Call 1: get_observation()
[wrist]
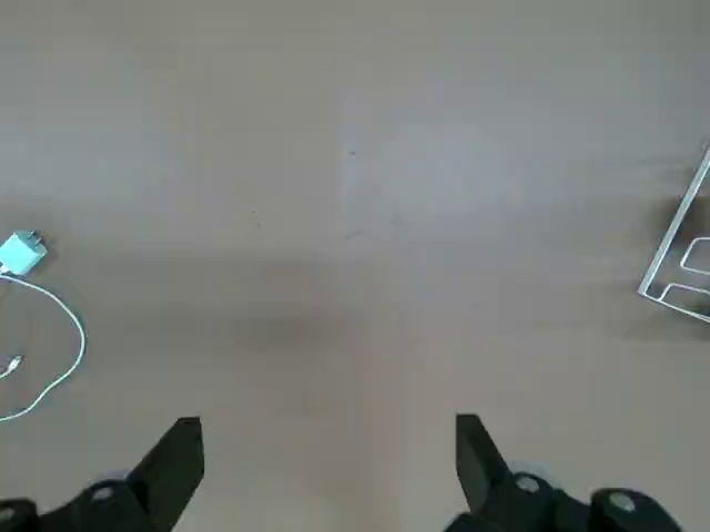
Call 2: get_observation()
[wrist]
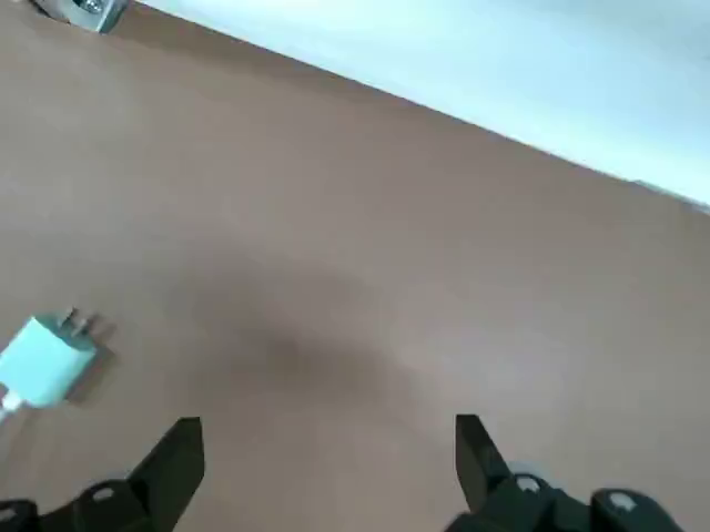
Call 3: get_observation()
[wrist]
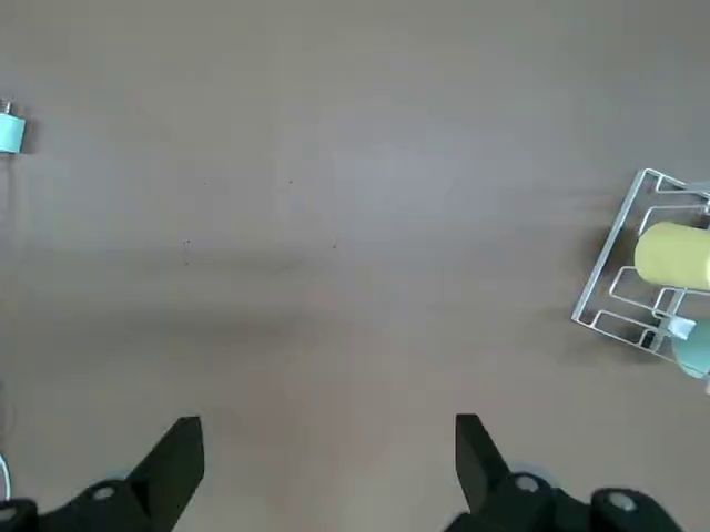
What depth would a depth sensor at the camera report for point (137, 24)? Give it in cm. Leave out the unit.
52.7

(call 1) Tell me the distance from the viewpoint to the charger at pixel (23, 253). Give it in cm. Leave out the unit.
56.5

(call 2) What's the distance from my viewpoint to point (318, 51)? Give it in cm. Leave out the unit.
32.7

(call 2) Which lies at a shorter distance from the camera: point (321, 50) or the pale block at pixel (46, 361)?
pale block at pixel (46, 361)

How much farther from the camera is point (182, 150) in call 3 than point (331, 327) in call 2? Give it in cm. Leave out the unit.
25.1

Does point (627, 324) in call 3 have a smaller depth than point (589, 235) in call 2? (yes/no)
No.

